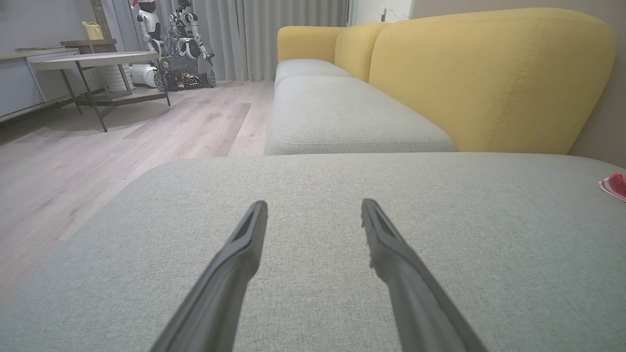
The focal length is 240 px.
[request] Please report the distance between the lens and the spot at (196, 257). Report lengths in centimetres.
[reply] Roughly 25.4 centimetres from the viewpoint.
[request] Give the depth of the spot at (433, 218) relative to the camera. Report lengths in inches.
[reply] Roughly 11.9 inches.
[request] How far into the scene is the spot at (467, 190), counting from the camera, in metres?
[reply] About 0.358 metres from the camera.
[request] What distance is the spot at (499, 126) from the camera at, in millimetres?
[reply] About 620 millimetres.
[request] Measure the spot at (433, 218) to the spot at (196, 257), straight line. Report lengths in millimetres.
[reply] Just about 283 millimetres.
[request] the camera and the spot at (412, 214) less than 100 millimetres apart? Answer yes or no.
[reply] No.
